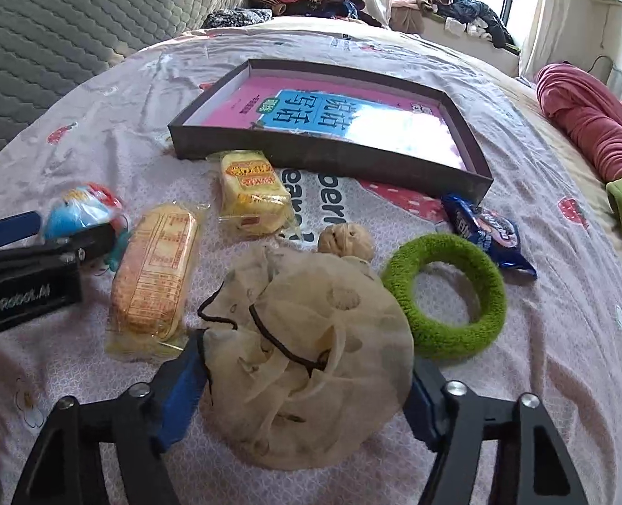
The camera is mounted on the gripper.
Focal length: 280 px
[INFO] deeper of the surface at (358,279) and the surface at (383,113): surface at (383,113)
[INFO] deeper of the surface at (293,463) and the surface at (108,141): surface at (108,141)
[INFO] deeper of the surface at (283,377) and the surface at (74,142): surface at (74,142)
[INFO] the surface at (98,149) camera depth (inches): 9.1
